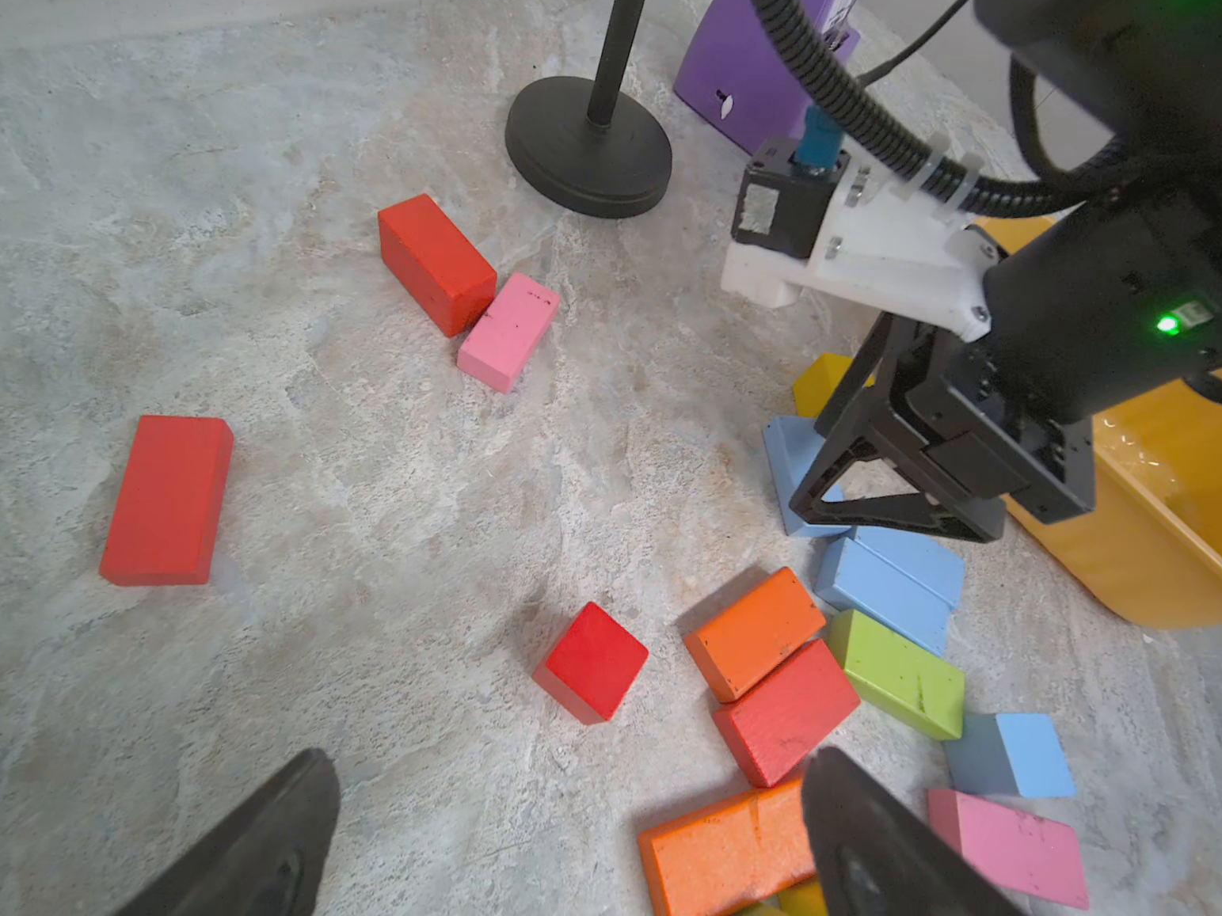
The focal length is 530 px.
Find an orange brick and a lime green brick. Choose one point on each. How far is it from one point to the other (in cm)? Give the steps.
Orange brick: at (772, 621), depth ≈ 22.6 cm
Lime green brick: at (904, 680), depth ≈ 23.0 cm
Offset across the image ≈ 6.4 cm
Depth offset = 23.0 − 22.6 = 0.4 cm
Straight-line distance = √(offset across the image² + depth offset²) = √(6.4² + 0.4²) = 6.4 cm
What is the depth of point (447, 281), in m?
0.244
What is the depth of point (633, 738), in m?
0.207
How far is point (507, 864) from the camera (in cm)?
18.1
